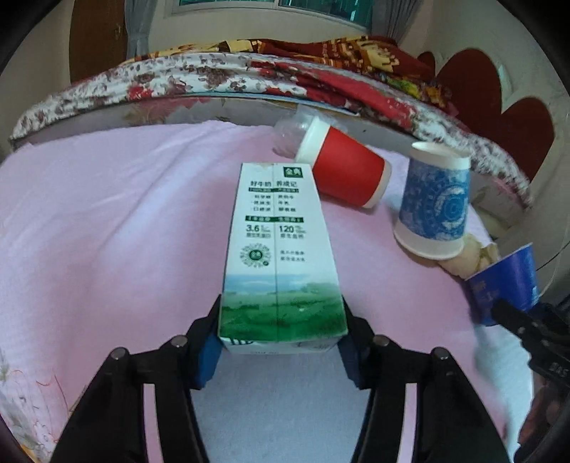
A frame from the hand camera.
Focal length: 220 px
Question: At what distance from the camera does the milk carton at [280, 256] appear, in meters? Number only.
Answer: 0.106

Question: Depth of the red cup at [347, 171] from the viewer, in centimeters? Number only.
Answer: 15.9

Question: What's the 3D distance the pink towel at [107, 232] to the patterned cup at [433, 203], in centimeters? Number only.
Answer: 25.9

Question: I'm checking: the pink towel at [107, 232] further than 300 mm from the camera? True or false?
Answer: False

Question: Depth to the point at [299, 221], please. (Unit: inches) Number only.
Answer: 4.8

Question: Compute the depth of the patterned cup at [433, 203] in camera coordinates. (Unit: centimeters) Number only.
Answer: 13.3

